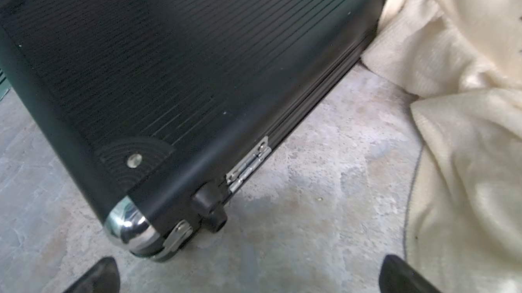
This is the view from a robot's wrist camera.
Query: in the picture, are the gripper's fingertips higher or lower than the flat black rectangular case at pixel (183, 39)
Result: Lower.
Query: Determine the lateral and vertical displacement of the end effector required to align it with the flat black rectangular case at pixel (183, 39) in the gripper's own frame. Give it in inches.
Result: 1.5 in to the left and 2.2 in up.
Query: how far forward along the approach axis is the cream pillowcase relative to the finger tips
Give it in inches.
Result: Approximately 2.0 in.
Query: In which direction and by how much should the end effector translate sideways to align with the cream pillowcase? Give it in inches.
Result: 5.0 in to the right.
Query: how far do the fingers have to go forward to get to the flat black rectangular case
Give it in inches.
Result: Approximately 3.7 in.
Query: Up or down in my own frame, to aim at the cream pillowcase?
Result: Up.
